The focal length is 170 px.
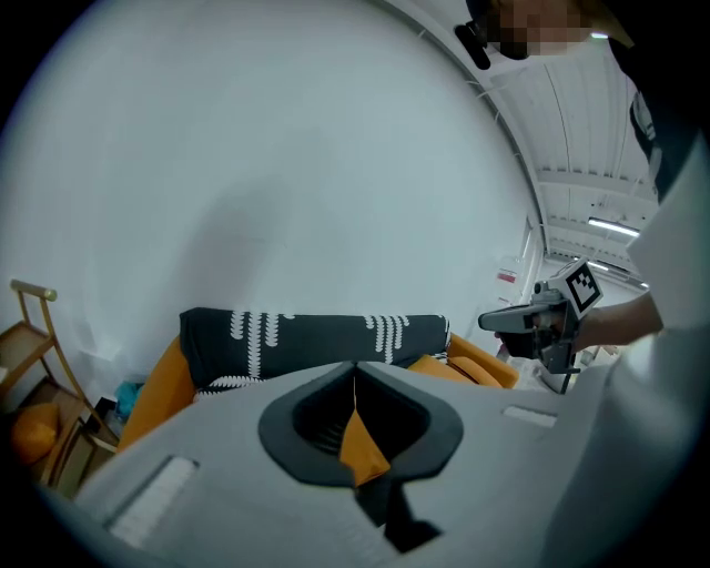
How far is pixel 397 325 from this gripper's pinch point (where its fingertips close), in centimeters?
86.2

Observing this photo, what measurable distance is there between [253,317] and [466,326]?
6.024 feet

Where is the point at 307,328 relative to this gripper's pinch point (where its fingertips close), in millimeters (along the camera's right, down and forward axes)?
(-202, 144, 567)

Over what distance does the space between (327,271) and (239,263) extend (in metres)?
0.36

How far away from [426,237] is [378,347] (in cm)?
67.9

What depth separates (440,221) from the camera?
3.074 ft

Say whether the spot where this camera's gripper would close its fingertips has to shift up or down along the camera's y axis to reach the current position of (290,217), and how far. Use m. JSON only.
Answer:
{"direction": "up", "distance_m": 0.299}

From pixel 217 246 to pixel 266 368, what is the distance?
0.50 meters

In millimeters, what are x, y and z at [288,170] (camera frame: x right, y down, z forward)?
(-243, -422, 534)

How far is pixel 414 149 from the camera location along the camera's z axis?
2.384 feet

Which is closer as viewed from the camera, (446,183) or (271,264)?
(271,264)

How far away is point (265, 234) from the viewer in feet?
1.86

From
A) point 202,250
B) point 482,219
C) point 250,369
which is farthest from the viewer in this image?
point 482,219

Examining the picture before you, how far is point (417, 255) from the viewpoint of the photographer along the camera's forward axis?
919 mm

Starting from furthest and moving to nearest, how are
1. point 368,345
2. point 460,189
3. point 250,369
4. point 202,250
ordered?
point 460,189 → point 368,345 → point 250,369 → point 202,250

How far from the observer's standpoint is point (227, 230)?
50.1 cm

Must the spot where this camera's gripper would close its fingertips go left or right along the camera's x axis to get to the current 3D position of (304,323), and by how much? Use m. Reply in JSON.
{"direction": "left", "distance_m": 0.217}

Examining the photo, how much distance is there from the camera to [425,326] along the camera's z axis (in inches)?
40.59

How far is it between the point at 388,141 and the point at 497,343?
1.84 metres

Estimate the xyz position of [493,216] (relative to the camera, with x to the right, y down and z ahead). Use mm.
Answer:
(1310, -618, 1241)

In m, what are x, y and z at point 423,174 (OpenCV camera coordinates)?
(0.385, -0.599, 0.793)

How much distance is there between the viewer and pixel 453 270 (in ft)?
3.67

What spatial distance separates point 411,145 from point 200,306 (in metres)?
1.23

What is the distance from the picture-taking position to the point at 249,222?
0.53 m

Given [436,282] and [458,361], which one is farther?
[436,282]

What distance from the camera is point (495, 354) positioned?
1242 millimetres

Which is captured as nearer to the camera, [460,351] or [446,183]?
[446,183]
